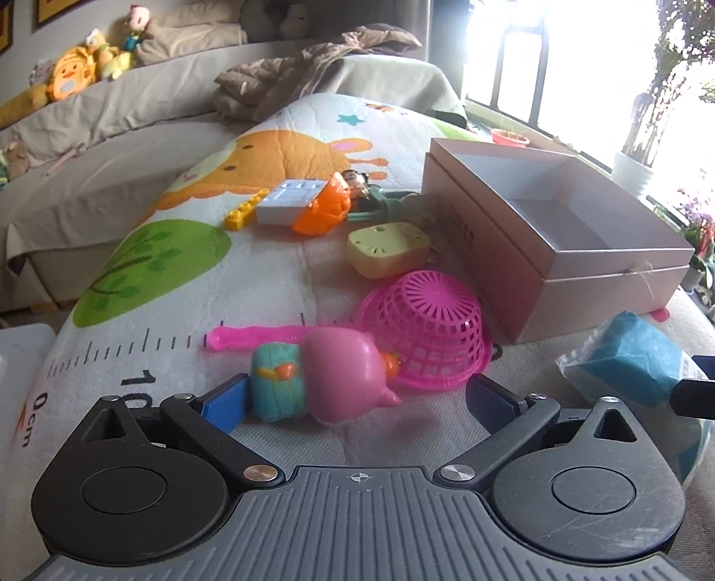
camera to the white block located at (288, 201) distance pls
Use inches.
10.7 inches
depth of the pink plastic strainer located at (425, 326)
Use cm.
16.2 centimetres
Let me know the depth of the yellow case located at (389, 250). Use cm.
21.5 centimetres
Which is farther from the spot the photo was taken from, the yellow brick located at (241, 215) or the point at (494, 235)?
The yellow brick located at (241, 215)
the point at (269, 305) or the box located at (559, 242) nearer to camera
The point at (269, 305)
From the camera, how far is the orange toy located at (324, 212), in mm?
249 millimetres
